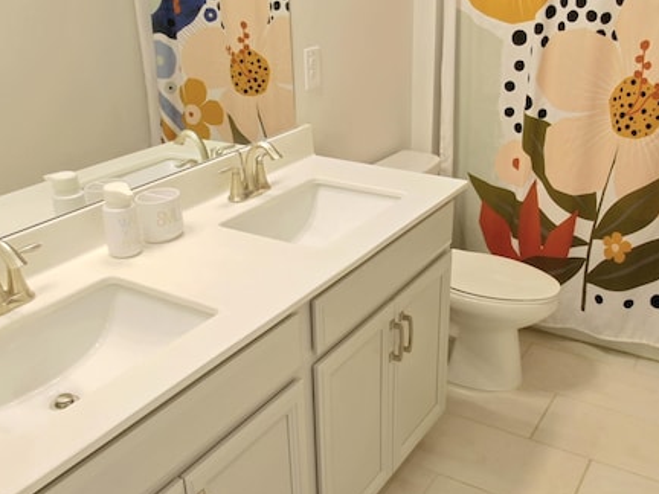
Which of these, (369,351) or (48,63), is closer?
(48,63)

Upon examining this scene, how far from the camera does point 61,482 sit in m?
0.96

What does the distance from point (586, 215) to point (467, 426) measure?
0.89 metres

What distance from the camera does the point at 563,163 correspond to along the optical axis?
100 inches

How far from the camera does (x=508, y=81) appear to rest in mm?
2572

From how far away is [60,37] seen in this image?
144 cm

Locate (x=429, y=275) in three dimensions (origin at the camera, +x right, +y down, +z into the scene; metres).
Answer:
(0.28, 0.08, 1.94)

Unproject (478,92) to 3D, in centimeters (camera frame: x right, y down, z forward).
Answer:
(56, -58, 265)

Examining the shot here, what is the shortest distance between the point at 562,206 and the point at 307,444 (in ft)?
5.00

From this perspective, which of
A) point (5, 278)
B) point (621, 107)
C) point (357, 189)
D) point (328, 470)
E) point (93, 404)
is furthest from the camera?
point (621, 107)

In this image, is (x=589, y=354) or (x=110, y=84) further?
(x=589, y=354)

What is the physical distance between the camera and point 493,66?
102 inches

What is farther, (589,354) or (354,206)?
(589,354)

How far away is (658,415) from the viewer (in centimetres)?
236

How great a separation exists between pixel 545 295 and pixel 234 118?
1149 millimetres

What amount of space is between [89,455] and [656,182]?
2.08 m

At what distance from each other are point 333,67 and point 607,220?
3.68 ft

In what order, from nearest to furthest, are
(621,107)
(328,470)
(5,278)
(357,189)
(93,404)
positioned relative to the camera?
1. (93,404)
2. (5,278)
3. (328,470)
4. (357,189)
5. (621,107)

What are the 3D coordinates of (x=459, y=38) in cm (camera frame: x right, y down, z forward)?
(48, -77, 263)

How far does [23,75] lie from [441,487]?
155 cm

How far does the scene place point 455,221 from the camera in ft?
9.50

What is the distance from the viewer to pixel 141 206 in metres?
1.59

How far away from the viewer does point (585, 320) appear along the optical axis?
8.85 feet
